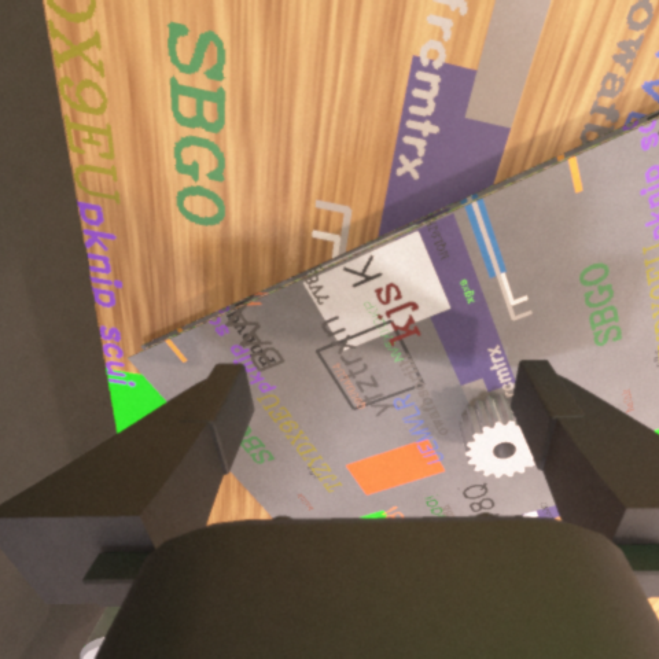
Q: Estimate the sideways and vertical offset of the book seen at (558, 273) from the gripper's line of sight.
[a] 0.058 metres to the left and 0.032 metres up
[b] 0.058 metres to the right and 0.032 metres up
[c] 0.058 metres to the left and 0.032 metres down
[d] 0.058 metres to the right and 0.032 metres down
A: b
Q: the move, not forward, that aims the claw at the gear seen at (492, 430)?
[a] 0.040 metres to the right and 0.022 metres down
[b] 0.040 metres to the left and 0.022 metres up
[c] 0.040 metres to the left and 0.022 metres down
[d] 0.040 metres to the right and 0.022 metres up
A: a
Q: Looking at the image, how far left or right of the fingertips is point (320, 383)?
[a] 0.024 metres to the left
[b] 0.024 metres to the right
A: a
Q: Along the approach axis only, how far from the fingertips to point (320, 383)? I need it in m.
A: 0.019 metres.
Q: Determine the axial distance between the fingertips and the book seen at (558, 273). I need it in m.
A: 0.018 metres.
